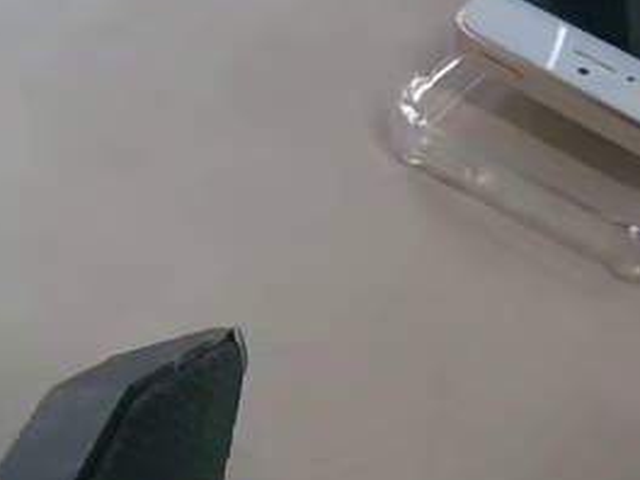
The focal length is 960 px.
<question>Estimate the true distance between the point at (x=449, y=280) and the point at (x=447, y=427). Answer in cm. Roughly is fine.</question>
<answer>3</answer>
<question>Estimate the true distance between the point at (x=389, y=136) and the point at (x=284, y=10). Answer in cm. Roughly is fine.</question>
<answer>4</answer>
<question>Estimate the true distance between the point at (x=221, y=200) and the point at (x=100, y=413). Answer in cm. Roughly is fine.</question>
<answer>8</answer>
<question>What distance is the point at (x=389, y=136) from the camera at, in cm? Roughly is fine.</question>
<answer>16</answer>
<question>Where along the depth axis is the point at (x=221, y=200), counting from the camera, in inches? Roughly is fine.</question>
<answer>6</answer>
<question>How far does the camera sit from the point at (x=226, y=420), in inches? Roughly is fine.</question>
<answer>4</answer>
